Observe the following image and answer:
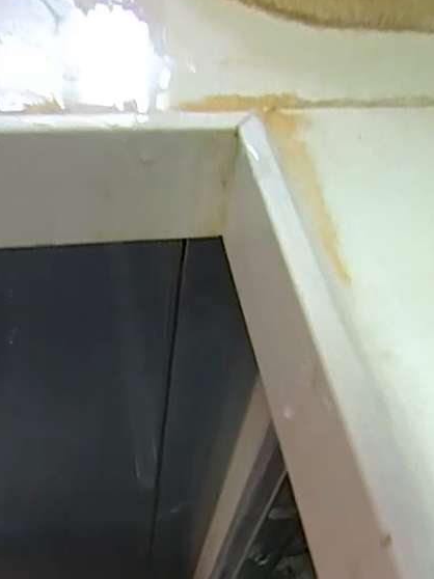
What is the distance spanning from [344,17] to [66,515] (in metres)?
0.554

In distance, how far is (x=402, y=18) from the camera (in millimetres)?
274

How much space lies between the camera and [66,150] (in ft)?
0.654

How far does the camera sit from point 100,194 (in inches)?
8.54

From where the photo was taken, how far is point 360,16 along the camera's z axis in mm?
274

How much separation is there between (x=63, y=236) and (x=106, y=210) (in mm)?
19

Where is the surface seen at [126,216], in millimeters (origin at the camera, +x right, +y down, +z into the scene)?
(-35, -27, 226)

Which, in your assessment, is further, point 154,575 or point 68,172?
point 154,575

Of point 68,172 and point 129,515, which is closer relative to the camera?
point 68,172

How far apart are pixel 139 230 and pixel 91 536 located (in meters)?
0.504

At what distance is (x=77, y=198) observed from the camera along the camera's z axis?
215 millimetres

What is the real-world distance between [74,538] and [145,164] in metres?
0.533

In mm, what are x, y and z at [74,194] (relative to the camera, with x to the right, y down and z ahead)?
(-51, -33, 213)

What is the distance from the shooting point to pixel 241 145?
20.9cm

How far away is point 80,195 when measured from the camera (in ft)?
0.702

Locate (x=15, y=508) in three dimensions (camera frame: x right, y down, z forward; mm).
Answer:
(-220, 238, 614)

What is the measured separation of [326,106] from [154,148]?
70 mm

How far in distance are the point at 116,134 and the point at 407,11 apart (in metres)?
0.151

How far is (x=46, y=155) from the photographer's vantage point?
7.70 inches

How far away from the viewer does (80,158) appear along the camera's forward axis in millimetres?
203
